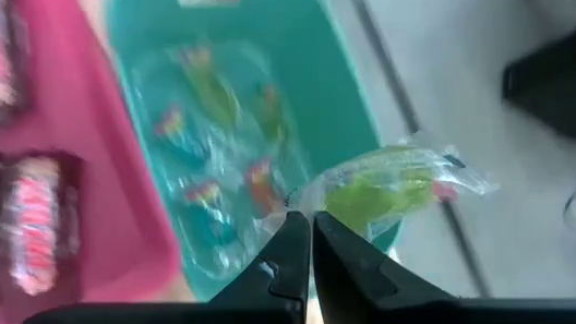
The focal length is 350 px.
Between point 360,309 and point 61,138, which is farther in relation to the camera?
point 61,138

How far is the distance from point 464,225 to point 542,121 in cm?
93.9

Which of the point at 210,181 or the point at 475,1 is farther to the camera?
the point at 475,1

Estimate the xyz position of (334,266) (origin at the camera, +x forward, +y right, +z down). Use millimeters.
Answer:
(81, 11, 24)

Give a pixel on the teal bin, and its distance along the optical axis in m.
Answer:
(335, 44), 0.250 m

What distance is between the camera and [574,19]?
2.671 m

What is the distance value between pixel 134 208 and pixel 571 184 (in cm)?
263.2

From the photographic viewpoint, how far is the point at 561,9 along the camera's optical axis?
2631 millimetres

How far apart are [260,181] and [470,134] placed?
6.048ft

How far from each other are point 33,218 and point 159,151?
0.087m

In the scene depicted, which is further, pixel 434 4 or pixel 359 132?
pixel 434 4

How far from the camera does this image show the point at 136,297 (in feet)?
0.570

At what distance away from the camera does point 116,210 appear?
23.0 cm

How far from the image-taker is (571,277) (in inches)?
75.78

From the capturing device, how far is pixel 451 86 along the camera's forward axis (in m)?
1.860

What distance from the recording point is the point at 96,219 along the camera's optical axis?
0.735 ft

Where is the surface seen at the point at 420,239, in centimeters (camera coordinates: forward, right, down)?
(151.6, 56.6, 33.2)

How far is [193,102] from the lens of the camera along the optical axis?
0.868ft

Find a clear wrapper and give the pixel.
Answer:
(388, 183)
